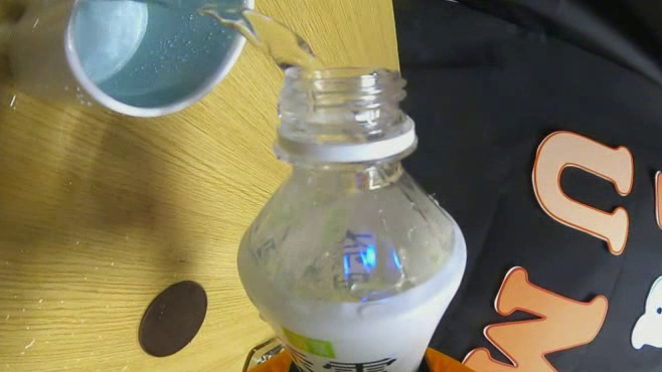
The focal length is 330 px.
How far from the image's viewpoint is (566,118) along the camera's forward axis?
27.38 inches

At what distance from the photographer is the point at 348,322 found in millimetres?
66

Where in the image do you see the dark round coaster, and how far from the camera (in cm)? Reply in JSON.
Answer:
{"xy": [173, 318], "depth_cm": 28.1}

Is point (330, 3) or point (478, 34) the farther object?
point (478, 34)

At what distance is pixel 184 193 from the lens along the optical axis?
0.266m

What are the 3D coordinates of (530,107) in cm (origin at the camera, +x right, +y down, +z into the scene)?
(51.0, -25.1, 72.7)

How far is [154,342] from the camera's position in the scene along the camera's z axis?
0.255 m

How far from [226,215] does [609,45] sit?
1100 millimetres

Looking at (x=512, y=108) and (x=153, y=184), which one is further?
(x=512, y=108)

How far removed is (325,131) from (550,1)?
991mm

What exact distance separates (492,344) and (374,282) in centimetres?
68.2

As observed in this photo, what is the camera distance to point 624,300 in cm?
50.7

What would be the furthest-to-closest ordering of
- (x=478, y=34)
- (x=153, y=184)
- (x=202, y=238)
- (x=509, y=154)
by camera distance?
(x=478, y=34)
(x=509, y=154)
(x=202, y=238)
(x=153, y=184)

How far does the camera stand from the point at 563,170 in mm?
655

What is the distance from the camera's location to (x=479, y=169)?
2.299ft

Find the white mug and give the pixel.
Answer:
(143,25)

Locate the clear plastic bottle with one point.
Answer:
[351, 241]

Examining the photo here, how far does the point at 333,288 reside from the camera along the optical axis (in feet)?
0.224

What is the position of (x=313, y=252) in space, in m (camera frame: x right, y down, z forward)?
(-0.004, 0.017, 0.072)

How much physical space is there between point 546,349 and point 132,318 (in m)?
0.757
